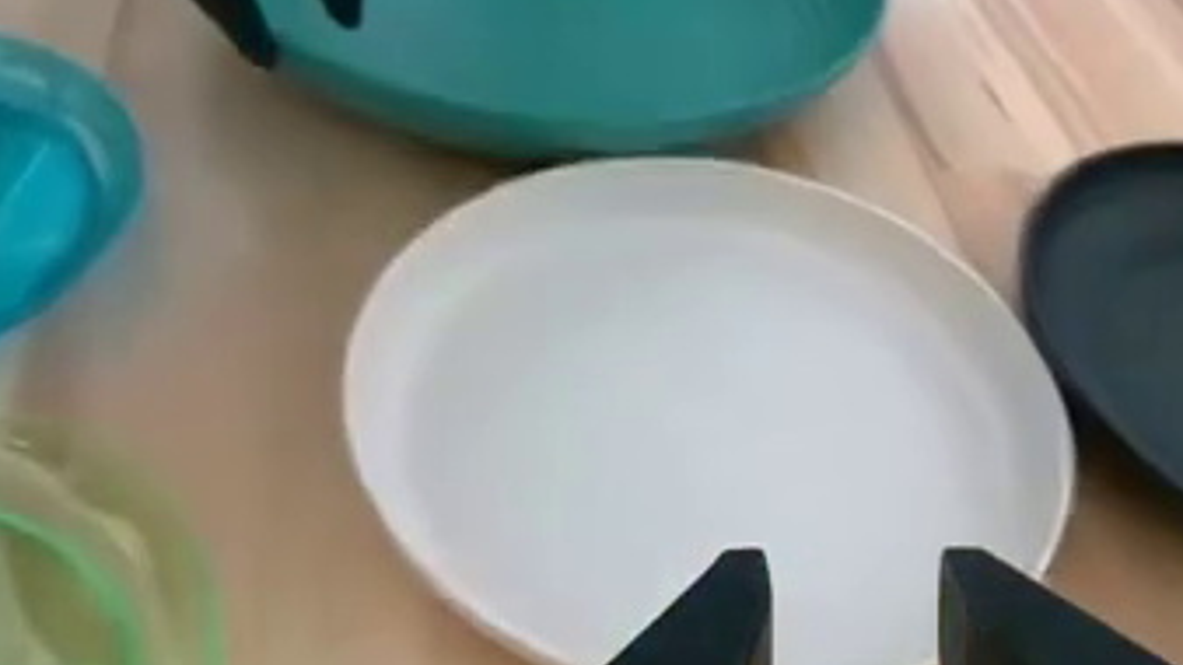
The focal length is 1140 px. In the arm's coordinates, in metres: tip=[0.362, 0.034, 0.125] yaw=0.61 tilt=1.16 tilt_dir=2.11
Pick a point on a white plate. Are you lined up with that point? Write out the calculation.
White plate: pixel (698, 407)
Spot straight below the gripper: below the picture
Offset right in the picture: about -0.005 m
Offset up in the picture: about 0.156 m
Picture right, in the arm's axes = (cos(yaw), sin(yaw)) = (cos(0.61), sin(0.61)) = (0.820, 0.573)
Picture up, in the arm's axes = (-sin(yaw), cos(yaw)) = (-0.573, 0.820)
Move = offset right * picture right + offset up * picture up = -0.005 * (0.820, 0.573) + 0.156 * (-0.573, 0.820) = (-0.093, 0.125) m
New position = tip + move = (0.362, 0.034) + (-0.093, 0.125) = (0.269, 0.159) m
Length of the move = sqrt((-0.093)^2 + 0.125^2) = 0.156 m
Lined up (within 0.02 m)? 0.156 >= 0.02, so no
